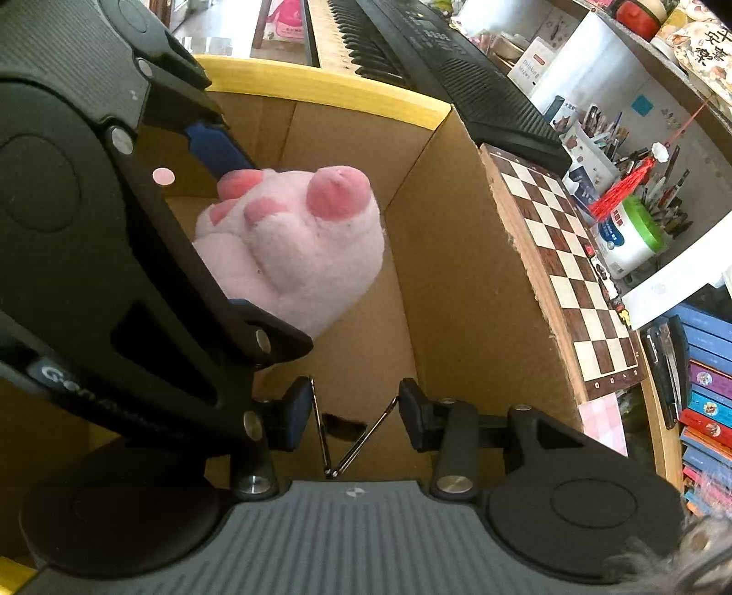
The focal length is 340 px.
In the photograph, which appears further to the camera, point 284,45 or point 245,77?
point 284,45

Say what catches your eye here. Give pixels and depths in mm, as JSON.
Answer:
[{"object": "black binder clip", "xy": [343, 426], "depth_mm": 190}]

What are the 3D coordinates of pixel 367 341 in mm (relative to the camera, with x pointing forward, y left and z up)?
(223, -9, -25)

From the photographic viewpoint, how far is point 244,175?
0.447ft

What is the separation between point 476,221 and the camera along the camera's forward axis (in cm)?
16.8

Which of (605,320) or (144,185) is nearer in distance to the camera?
(144,185)

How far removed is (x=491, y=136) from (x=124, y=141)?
0.405 meters

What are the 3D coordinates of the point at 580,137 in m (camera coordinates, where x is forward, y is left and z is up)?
(0.446, -0.398, 0.290)

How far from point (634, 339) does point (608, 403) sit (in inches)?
2.98

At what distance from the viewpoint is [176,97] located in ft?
0.294

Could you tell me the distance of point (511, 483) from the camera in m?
0.053

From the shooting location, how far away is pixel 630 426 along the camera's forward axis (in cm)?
29.5

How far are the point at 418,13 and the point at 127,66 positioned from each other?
0.891m

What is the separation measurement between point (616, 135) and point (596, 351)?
18.55 inches

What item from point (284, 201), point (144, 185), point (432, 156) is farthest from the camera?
point (432, 156)

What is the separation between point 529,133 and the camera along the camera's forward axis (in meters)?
0.372

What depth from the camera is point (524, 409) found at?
0.085 meters

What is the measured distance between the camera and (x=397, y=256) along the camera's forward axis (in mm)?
250
